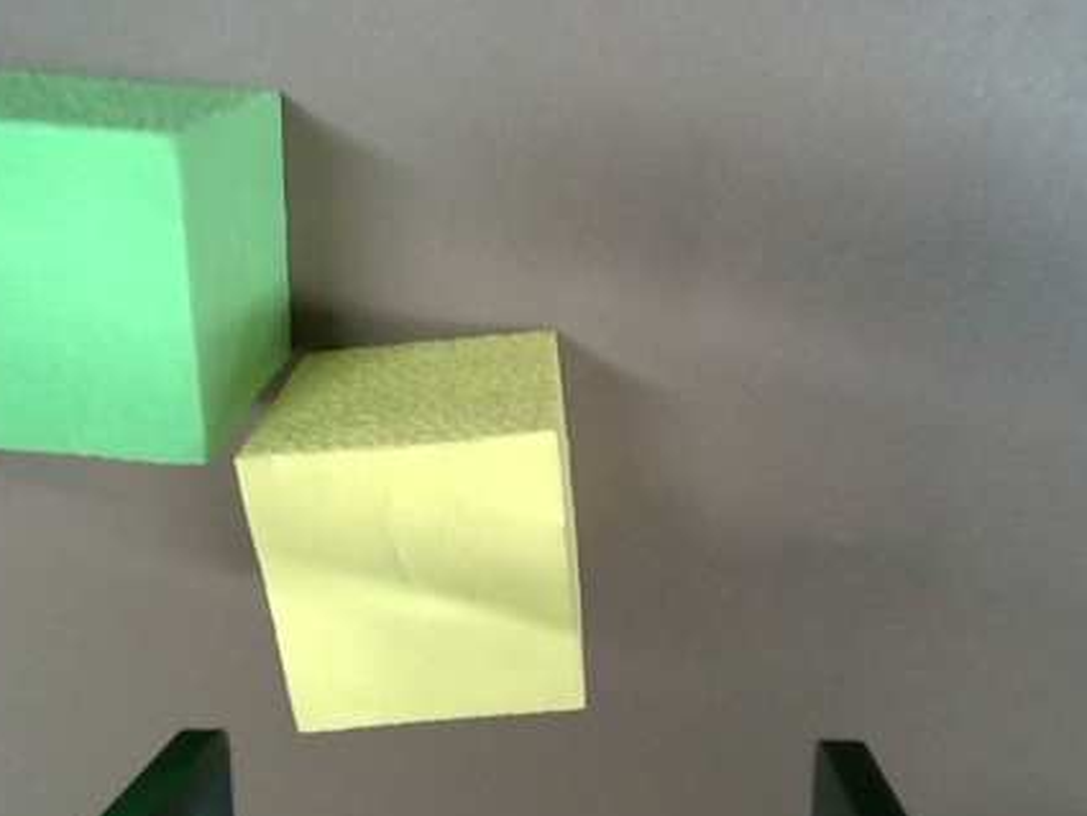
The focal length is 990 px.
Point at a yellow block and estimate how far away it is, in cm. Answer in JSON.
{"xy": [405, 482], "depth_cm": 18.3}
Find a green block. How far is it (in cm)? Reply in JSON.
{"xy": [57, 249], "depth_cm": 16.5}
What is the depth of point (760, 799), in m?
0.294
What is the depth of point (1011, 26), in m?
0.209
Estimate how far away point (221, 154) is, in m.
0.178
